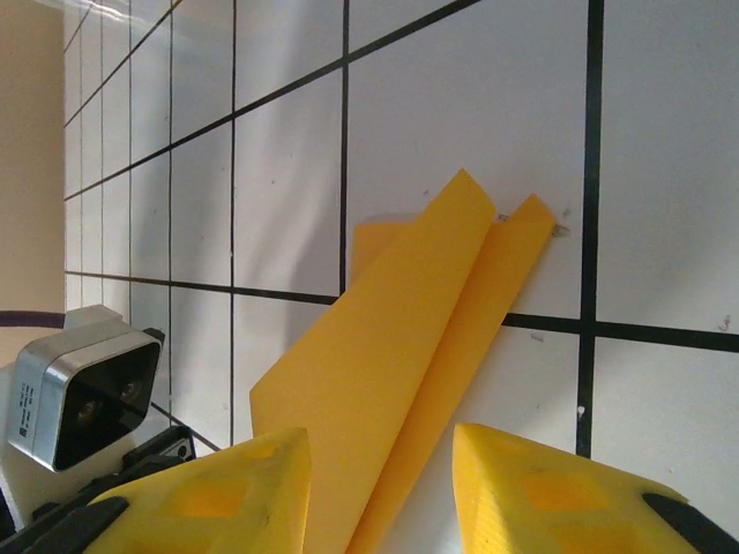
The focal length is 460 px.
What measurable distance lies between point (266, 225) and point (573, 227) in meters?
0.158

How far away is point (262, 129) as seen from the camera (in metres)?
0.237

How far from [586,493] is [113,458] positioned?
19.1 centimetres

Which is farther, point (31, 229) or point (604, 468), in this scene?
point (31, 229)

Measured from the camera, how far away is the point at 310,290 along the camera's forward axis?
20.8 centimetres

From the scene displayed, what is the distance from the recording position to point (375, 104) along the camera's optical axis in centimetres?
17.5

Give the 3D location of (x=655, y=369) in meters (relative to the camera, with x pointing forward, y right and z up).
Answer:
(0.107, 0.068, -0.021)

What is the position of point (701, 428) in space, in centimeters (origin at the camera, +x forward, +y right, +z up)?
(10.0, 7.4, -3.3)

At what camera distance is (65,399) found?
0.146 meters

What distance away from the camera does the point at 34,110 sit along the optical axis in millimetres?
664

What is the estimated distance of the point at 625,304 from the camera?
0.366 feet

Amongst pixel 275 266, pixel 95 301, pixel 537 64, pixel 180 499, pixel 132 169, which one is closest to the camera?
pixel 180 499

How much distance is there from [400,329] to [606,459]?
0.211ft

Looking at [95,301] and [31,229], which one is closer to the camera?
[95,301]

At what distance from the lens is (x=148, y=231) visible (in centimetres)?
37.1

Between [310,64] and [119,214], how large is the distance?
1.021ft

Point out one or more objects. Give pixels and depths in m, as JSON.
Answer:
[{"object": "paper plane", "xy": [393, 335], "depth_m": 0.139}]

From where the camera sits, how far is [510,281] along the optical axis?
5.22 inches
